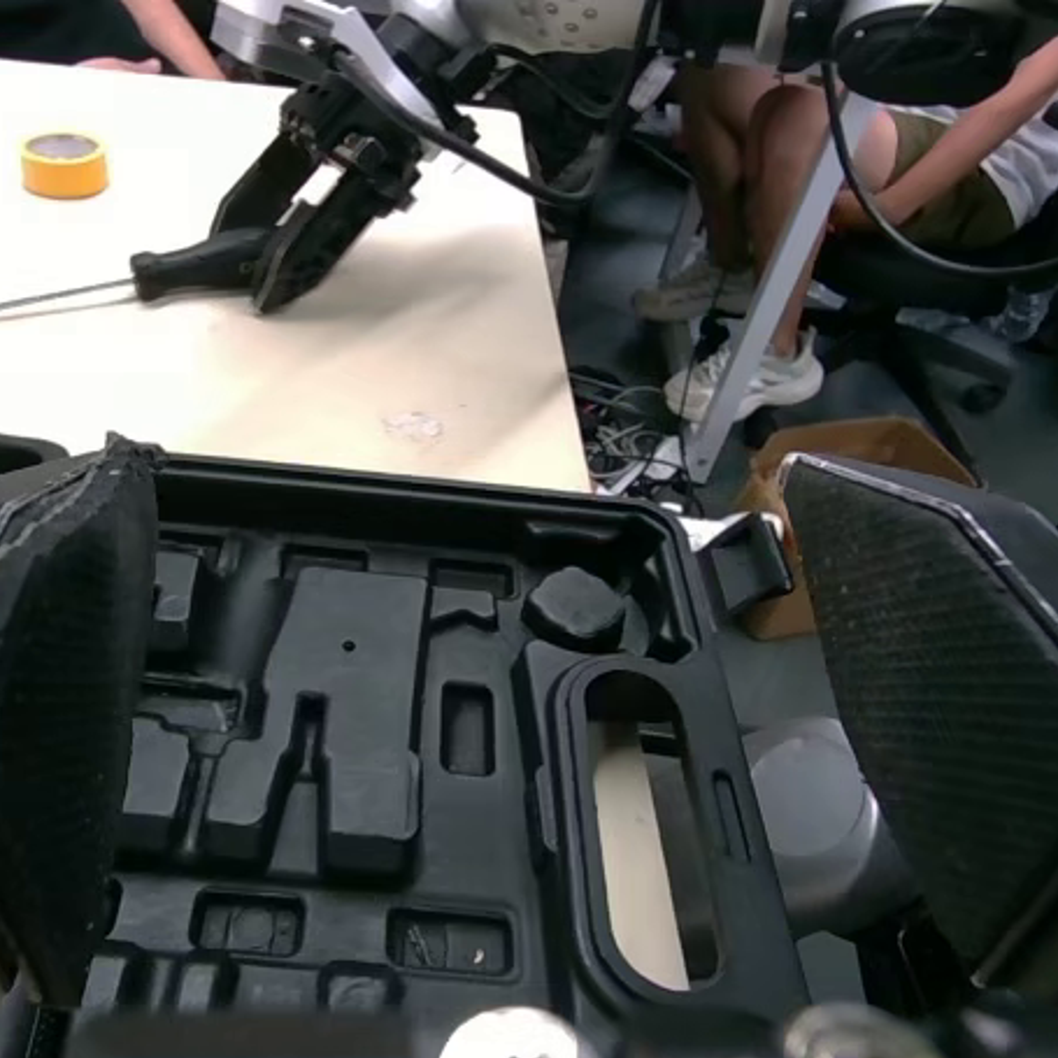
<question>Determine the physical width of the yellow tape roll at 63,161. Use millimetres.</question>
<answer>39</answer>
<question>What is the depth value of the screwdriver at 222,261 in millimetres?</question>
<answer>401</answer>
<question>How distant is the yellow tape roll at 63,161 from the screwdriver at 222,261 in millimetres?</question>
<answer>122</answer>
